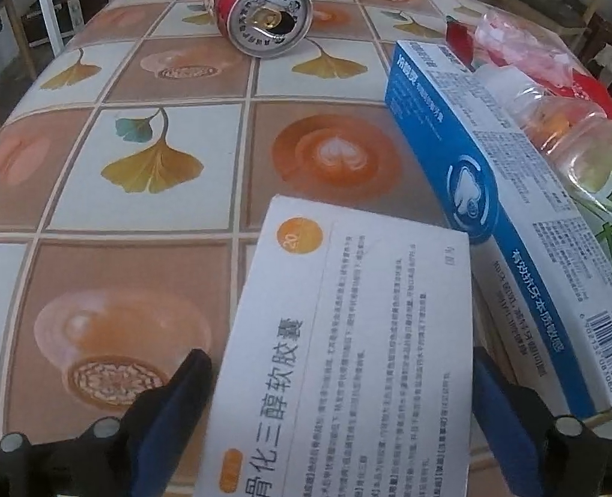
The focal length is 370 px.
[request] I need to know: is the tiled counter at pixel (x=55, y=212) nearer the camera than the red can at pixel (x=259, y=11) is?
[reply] Yes
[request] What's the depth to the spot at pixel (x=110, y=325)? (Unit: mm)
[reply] Close to 125mm.
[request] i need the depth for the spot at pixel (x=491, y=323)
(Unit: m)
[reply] 0.137m or so.
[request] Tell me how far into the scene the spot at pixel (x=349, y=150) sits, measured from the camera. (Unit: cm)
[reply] Its depth is about 18.7cm.
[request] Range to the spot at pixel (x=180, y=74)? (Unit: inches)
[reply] The camera is 8.6in from the spot at pixel (x=180, y=74).
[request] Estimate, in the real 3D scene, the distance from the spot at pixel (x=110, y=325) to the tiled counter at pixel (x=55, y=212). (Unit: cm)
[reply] 6.9cm
